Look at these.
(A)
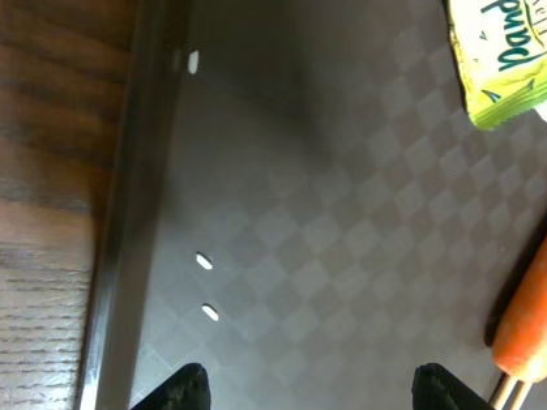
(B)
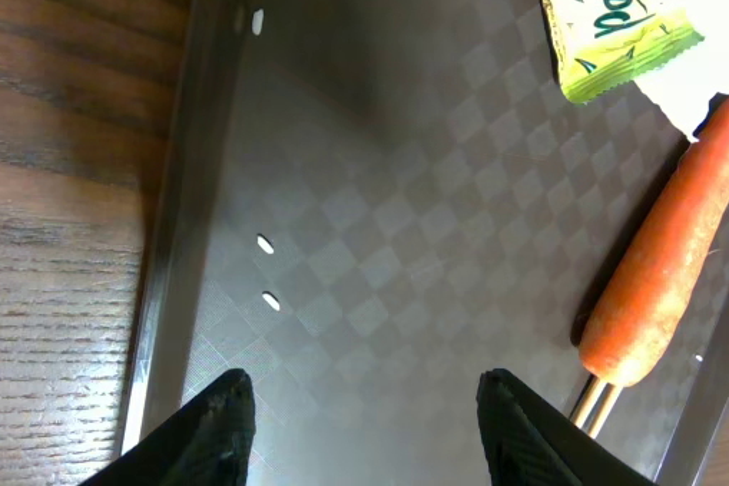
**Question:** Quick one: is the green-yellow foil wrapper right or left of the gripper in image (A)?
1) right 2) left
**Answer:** 1

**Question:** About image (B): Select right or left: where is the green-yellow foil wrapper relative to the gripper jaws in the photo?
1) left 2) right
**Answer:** 2

